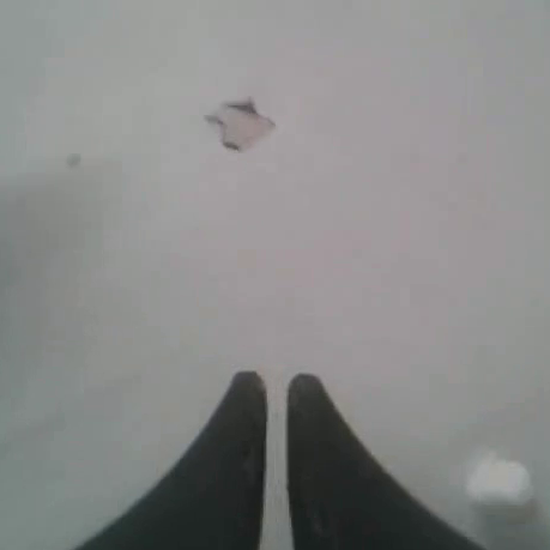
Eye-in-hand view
Estimate the small pale flat scrap seen at <241, 124>'s real width, not how big it looks in the image. Answer in a sentence.
I'd say 0.019 metres.

Estimate the distance that separates the small pale flat scrap seen at <241, 124> and the lumps seen at <500, 483>. Answer in a sentence.
It's about 0.164 metres.

Let me know the depth of the small pale flat scrap seen at <241, 124>. Answer in a sentence.
The depth is 0.238 metres.

